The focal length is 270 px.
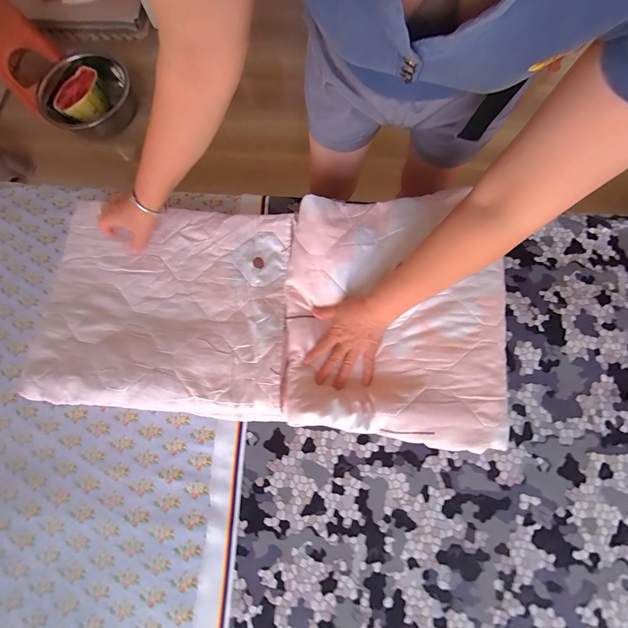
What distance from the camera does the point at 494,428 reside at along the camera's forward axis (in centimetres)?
34.9

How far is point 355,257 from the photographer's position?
1.472 feet

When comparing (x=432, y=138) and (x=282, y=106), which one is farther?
(x=282, y=106)

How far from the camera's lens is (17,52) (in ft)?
4.533

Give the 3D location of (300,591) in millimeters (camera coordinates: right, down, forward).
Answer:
(-21, 422, 413)

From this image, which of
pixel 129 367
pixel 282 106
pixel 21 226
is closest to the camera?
pixel 129 367

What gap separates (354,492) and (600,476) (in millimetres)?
397

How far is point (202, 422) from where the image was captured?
45.9cm

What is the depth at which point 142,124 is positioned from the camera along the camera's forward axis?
1292 millimetres

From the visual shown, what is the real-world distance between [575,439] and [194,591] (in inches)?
25.58

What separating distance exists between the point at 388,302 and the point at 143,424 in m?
0.450

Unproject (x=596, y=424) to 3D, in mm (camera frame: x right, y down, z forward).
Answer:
(473, 184, 454)

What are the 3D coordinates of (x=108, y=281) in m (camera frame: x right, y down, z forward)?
(-0.359, -0.057, 0.474)

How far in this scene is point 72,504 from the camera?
0.435 metres

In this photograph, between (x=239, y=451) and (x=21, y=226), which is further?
(x=21, y=226)

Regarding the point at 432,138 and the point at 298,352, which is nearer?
the point at 298,352

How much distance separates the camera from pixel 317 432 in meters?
0.455

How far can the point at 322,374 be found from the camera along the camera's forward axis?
1.423ft

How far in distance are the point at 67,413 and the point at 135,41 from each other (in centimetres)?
193.6

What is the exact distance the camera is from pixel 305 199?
0.446 m

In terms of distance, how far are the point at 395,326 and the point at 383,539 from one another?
1.093ft

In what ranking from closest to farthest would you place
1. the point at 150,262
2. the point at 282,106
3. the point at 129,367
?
the point at 129,367 < the point at 150,262 < the point at 282,106

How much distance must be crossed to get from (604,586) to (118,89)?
2168 millimetres
